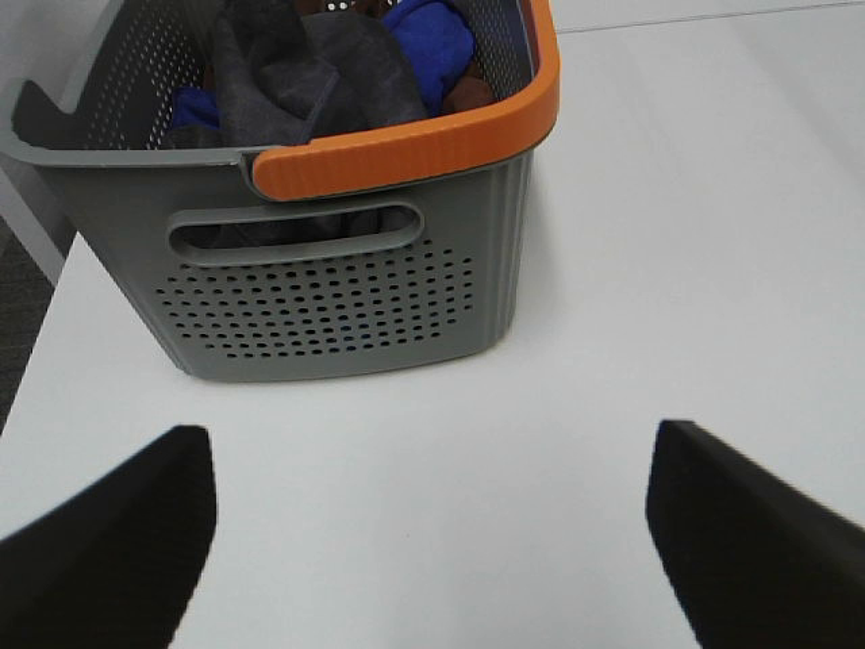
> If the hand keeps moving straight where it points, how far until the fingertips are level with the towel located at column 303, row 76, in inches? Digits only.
16.4
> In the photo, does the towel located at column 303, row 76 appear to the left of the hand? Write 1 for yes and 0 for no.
1
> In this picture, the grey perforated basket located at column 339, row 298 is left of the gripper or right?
left
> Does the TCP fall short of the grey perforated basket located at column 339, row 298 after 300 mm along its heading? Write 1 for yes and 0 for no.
0
